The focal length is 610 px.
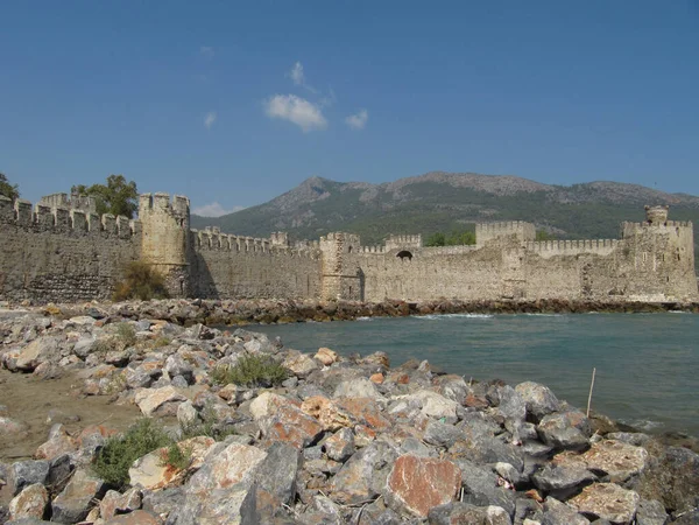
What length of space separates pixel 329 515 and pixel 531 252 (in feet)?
112

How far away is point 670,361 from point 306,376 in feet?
29.8

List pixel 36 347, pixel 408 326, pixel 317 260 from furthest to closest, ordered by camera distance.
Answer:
pixel 317 260 → pixel 408 326 → pixel 36 347

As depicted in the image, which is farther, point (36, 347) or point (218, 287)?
point (218, 287)

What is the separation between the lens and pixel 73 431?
5.33 metres

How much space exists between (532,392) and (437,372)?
9.34ft

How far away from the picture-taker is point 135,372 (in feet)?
23.2

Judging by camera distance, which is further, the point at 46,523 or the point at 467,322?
the point at 467,322

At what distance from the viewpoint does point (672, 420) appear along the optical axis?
7.42 m

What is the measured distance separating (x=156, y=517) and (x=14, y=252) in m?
13.8

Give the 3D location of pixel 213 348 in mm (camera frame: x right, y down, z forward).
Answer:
(-2137, 1348, 9570)

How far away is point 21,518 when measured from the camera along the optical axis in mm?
3641

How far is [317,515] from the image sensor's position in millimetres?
3852

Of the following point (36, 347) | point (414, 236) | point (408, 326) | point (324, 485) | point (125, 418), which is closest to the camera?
point (324, 485)

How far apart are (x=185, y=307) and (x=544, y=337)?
1094 cm

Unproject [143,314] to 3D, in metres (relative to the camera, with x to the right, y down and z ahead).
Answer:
(-5.53, 1.39, 16.34)

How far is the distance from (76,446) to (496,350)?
11271 millimetres

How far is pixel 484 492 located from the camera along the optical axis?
13.7 ft

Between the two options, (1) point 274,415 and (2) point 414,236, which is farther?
(2) point 414,236

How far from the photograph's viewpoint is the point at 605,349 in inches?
590

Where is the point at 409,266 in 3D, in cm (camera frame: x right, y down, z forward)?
(372, 25, 3766)

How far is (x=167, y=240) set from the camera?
20.5 meters

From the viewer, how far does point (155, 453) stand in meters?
4.44
